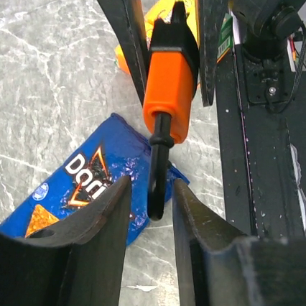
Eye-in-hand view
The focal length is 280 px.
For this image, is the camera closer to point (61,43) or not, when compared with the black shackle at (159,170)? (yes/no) no
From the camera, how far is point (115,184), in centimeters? The camera sees point (115,184) at a depth of 13.0 cm.
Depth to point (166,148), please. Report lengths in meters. In this image, the depth of point (166,148) is roughly 0.113 m.
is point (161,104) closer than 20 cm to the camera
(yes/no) yes
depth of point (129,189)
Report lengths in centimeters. Measured from the camera, point (129,189) is 13.7 cm away.
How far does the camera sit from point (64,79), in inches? The camera is separated from point (64,79) by 21.0 in.
